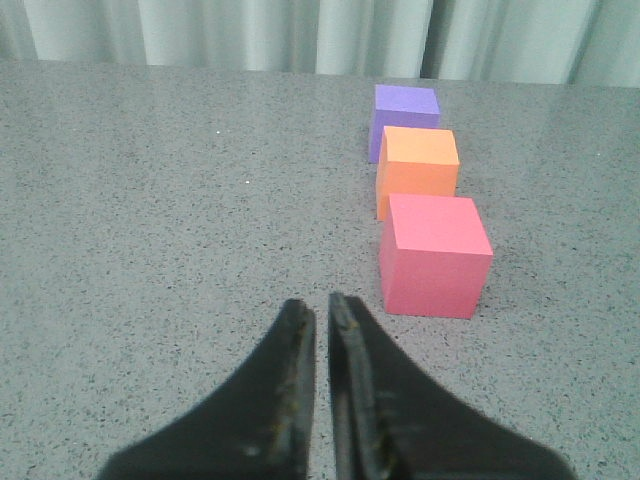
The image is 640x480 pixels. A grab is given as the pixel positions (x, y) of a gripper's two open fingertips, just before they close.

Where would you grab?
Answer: [[364, 248], [494, 266]]

